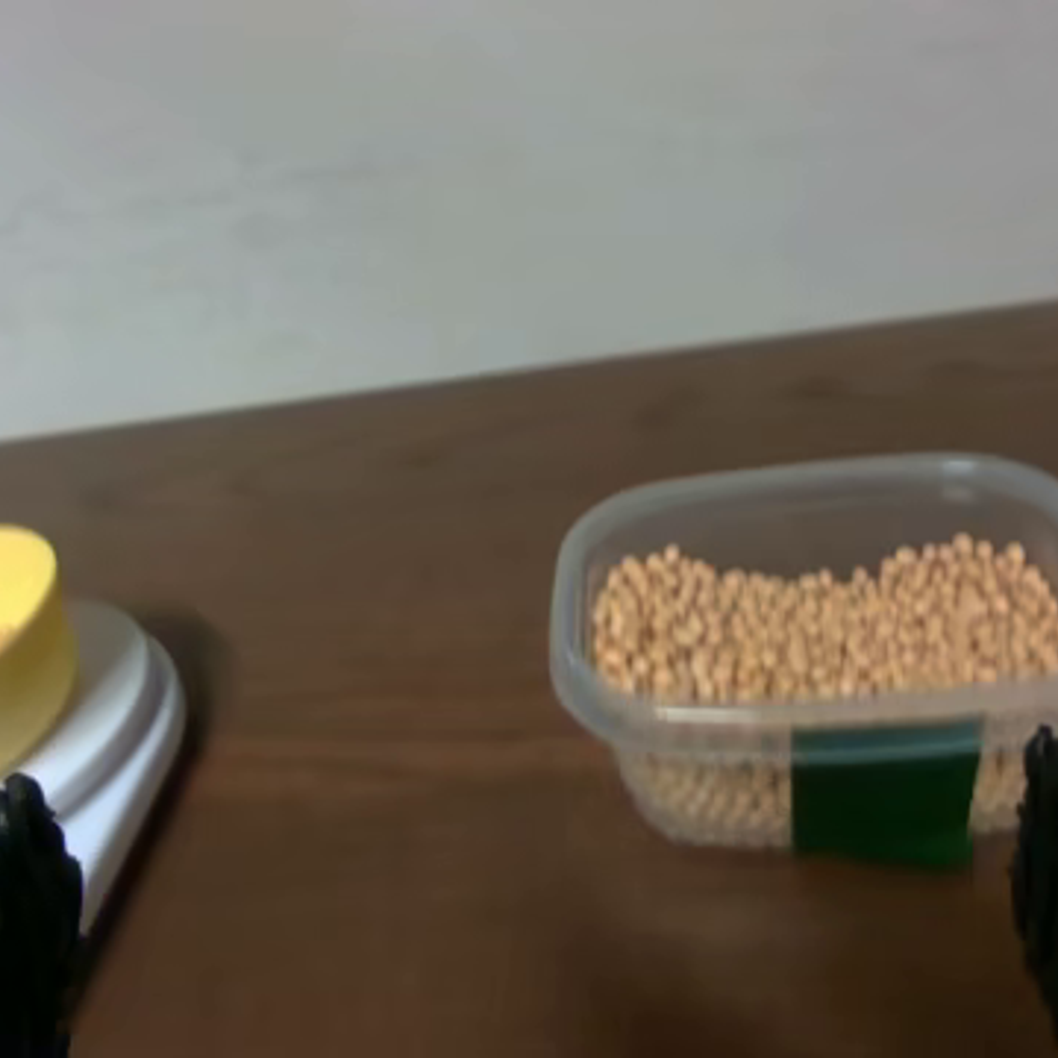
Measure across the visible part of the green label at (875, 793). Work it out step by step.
Actual size ≈ 4.6 cm
Edges: (792, 793), (971, 793)
Size in pixels = 971 − 792 = 179 px
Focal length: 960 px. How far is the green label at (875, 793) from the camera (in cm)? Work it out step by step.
Distance = focal length × actual size ÷ size in pixels = 960 × 4.6 ÷ 179 = 24.7 cm
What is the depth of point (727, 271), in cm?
58.0
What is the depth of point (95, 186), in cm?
57.6
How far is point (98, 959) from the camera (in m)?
0.293
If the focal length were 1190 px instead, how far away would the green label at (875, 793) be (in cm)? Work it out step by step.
Distance = focal length × actual size ÷ size in pixels = 1190 × 4.6 ÷ 179 = 30.6 cm
